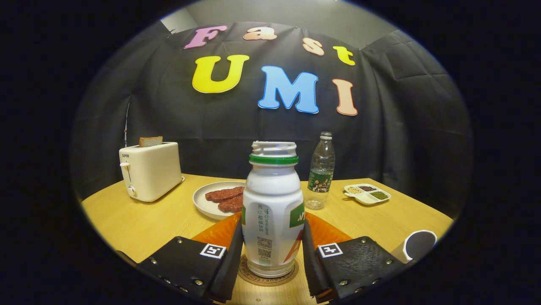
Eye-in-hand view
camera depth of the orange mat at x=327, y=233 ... 8.8 cm
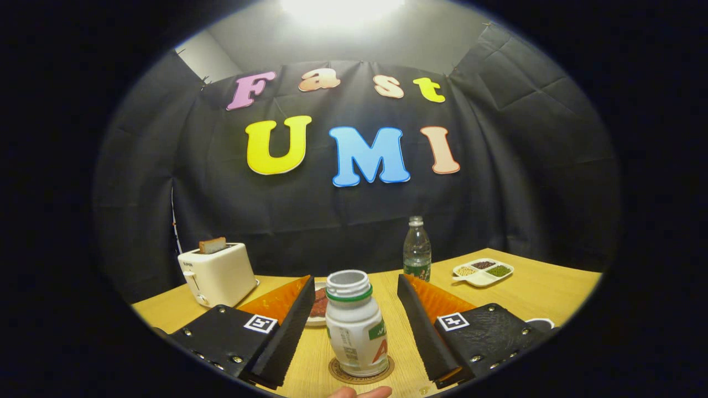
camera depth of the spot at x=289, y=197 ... 67.0 cm
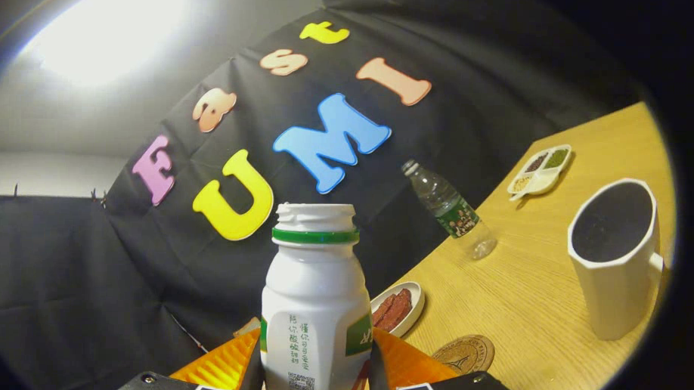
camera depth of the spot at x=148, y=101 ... 108.2 cm
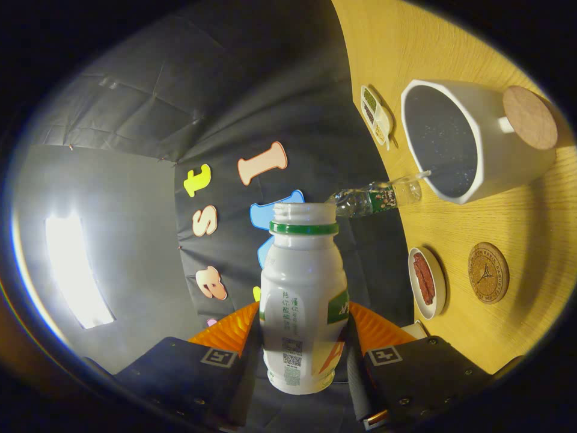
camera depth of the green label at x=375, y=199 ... 33.8 cm
